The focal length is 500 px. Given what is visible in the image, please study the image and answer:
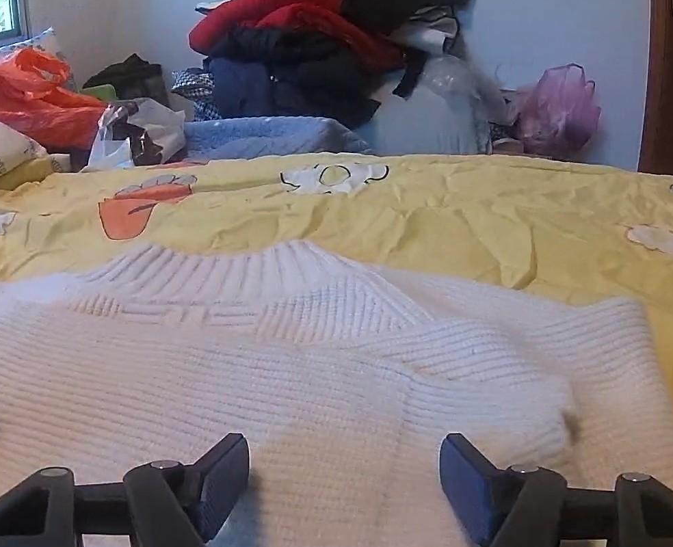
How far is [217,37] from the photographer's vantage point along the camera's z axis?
5.174ft

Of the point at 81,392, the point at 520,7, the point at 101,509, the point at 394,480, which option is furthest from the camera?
the point at 520,7

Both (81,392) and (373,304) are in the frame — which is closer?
(81,392)

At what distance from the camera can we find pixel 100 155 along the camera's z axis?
66.9 cm

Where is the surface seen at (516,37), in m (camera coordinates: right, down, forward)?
(0.718, -0.977, 1.825)

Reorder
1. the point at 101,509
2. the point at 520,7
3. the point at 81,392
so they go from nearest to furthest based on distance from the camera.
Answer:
the point at 101,509
the point at 81,392
the point at 520,7

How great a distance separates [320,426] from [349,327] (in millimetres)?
78

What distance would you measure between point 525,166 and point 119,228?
396mm

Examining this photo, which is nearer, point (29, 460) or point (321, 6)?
point (29, 460)

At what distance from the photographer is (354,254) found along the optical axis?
1.091 feet

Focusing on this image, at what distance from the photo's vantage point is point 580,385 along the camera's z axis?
0.175 meters

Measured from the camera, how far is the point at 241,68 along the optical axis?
1437 millimetres

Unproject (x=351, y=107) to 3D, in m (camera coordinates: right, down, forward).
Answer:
(0.045, -0.516, 1.517)

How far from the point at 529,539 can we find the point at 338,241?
294 millimetres

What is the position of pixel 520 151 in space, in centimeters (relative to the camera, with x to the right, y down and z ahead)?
(64.2, -44.0, 167.9)

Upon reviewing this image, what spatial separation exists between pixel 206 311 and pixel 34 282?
0.153 m

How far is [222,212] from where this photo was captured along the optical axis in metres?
0.394

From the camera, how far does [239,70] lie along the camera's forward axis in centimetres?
143.6

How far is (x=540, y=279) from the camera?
11.31 inches

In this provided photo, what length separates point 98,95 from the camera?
2.040 meters

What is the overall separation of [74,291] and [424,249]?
8.95 inches

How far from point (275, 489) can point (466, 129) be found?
5.201 ft

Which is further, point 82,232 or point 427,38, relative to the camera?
point 427,38
